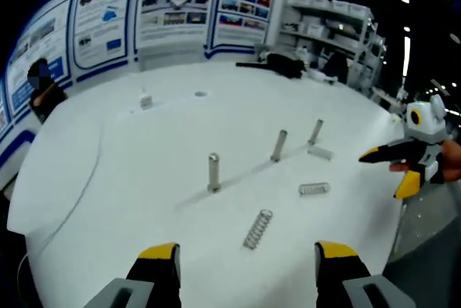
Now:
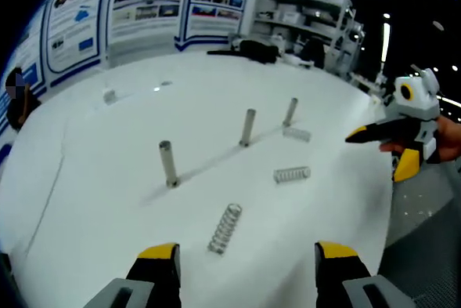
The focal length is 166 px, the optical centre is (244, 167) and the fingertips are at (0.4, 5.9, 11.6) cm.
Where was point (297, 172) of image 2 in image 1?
[319, 187]
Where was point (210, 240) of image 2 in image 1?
[245, 238]
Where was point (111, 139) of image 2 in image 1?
[150, 144]
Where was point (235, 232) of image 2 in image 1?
[266, 232]
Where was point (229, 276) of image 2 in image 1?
[258, 268]
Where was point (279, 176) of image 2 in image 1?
[303, 190]
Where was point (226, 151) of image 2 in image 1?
[259, 165]
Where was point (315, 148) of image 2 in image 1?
[335, 166]
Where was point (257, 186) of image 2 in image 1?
[284, 197]
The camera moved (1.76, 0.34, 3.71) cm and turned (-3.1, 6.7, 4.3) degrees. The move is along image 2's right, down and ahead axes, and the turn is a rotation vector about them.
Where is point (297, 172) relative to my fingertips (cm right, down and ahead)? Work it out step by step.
Match in image 1: (319, 187)
Lens distortion: small
With the camera's turn undone = (319, 187) rotated by (3.1, -6.7, -4.3) degrees = (297, 173)
Parallax in y = 173 - 172 = 1 px, too small to triangulate
Depth ~ 21.9 cm
Right of the camera ~ 7.2 cm
Down from the camera ~ 0.7 cm
From the fingertips = (right, down, depth) - fingertips = (7.2, 0.7, 21.9) - (0.4, 5.9, 11.6) = (6.8, -5.2, 10.3) cm
Between the fingers? no
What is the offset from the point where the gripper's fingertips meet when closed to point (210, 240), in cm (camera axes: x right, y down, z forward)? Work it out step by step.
Match in image 1: (245, 238)
Lens distortion: too large to triangulate
Depth ~ 14.5 cm
Right of the camera ~ -3.3 cm
Down from the camera ~ 6.9 cm
From the fingertips = (right, down, depth) - fingertips = (-3.3, 6.9, 14.5) - (0.4, 5.9, 11.6) = (-3.7, 1.0, 2.9) cm
Between the fingers? no
